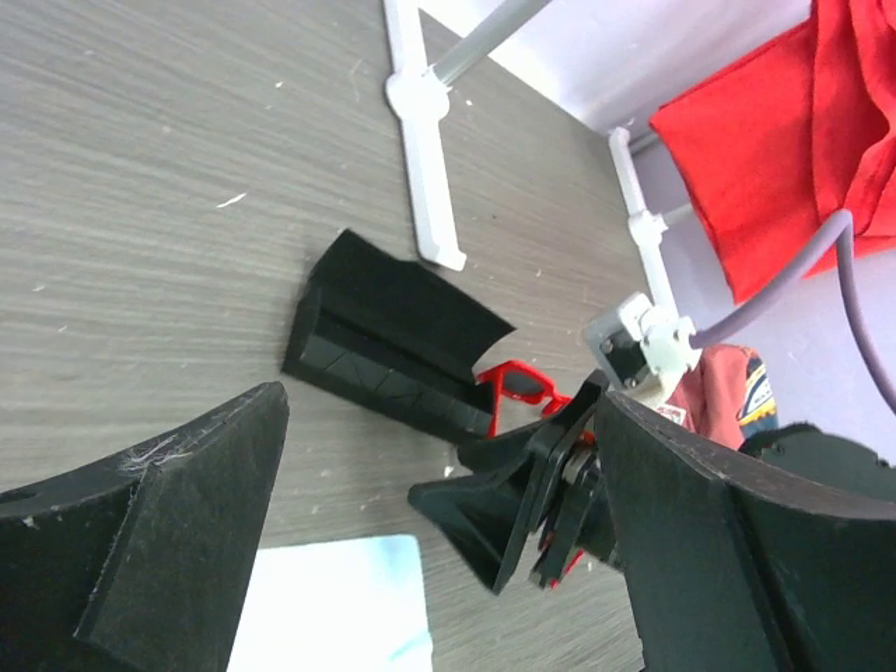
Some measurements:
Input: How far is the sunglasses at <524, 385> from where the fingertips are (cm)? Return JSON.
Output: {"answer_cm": 32.3}
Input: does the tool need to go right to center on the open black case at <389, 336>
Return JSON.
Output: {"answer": false}
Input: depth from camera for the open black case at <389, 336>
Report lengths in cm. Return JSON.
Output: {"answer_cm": 39.0}
